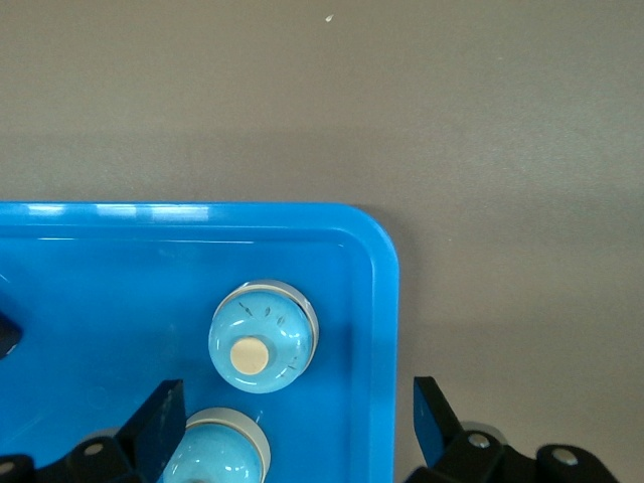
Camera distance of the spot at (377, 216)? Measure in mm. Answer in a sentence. From the lens, the spot at (377, 216) is about 230 millimeters away.
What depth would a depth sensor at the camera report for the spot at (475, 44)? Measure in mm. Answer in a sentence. The depth of the spot at (475, 44) is 213 millimeters.
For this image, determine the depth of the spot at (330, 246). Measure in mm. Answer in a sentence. The distance from the camera to the spot at (330, 246) is 232 millimeters.
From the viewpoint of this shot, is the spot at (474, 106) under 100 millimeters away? no
